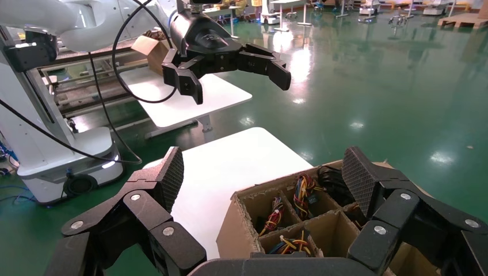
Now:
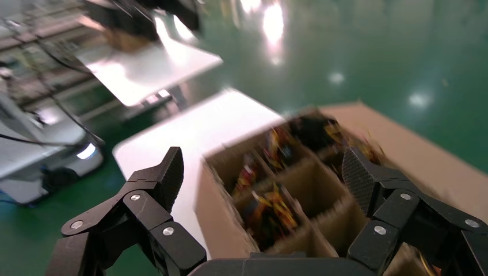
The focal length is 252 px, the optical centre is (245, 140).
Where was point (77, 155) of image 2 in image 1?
[101, 164]
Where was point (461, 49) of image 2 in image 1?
out of view
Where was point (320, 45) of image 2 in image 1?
[345, 92]
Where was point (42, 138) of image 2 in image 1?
[73, 144]
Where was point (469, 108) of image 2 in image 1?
out of view
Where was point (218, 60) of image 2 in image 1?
[248, 95]
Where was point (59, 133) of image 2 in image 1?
[90, 141]
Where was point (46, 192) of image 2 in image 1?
[65, 195]
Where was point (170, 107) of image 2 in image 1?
[193, 131]
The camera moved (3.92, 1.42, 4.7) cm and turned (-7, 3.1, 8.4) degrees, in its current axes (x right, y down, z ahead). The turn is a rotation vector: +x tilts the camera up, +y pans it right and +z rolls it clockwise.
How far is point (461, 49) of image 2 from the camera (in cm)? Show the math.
In image 1: out of view, so can't triangulate
Estimated depth ≈ 244.3 cm
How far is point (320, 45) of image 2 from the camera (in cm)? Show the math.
In image 1: (345, 92)
Lens distortion: small
Corrected for the turn = (345, 92) rotated by (7, -3.1, -8.4) degrees = (322, 47)
Shift in x = 322 - 320 = 2 px, too small to triangulate
Estimated depth ≈ 294.8 cm
